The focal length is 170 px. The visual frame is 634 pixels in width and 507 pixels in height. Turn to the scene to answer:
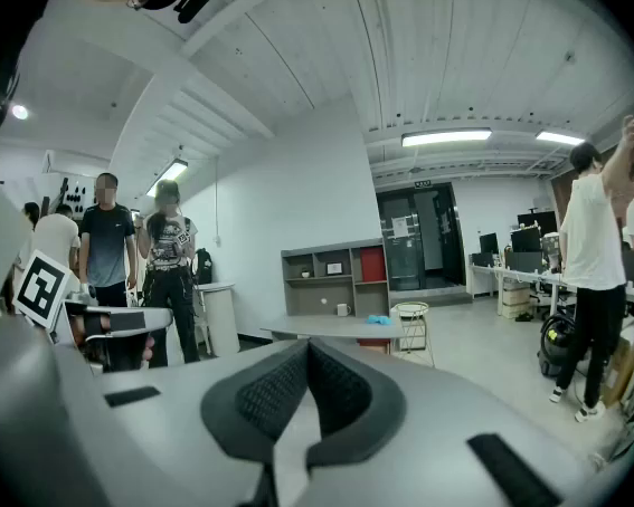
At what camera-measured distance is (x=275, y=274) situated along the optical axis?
5.650 ft

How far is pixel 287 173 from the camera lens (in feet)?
5.55

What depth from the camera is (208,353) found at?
150.4 cm

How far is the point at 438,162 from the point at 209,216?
4.06 meters

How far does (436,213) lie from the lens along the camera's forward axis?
12.067 feet

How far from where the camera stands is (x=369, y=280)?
1346 mm

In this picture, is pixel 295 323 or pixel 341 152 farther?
pixel 341 152

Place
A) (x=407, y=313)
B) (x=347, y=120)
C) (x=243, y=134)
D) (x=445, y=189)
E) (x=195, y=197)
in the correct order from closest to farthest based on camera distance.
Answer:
(x=347, y=120), (x=407, y=313), (x=243, y=134), (x=195, y=197), (x=445, y=189)

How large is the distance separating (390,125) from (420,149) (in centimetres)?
82.6

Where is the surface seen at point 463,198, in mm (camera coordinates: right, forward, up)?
(3424, 3158, 1301)

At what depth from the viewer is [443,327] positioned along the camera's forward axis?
7.165 ft

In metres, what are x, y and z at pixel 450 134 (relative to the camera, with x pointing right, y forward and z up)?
(1.568, 1.450, 1.398)

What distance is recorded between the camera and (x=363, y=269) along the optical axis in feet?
4.47

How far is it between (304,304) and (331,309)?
0.889 ft

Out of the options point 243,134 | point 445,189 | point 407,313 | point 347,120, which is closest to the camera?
point 347,120

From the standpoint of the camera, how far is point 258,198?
1.83 metres

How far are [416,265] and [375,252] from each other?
3.07 meters

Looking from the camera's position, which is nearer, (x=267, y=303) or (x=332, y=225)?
(x=332, y=225)

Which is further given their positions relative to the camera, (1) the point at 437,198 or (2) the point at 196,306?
(1) the point at 437,198

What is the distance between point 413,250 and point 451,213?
135.3 cm

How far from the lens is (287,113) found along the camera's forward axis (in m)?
1.68

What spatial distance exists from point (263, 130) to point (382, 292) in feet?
7.02

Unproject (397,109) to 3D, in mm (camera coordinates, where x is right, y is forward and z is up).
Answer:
(1036, 1666, 1829)
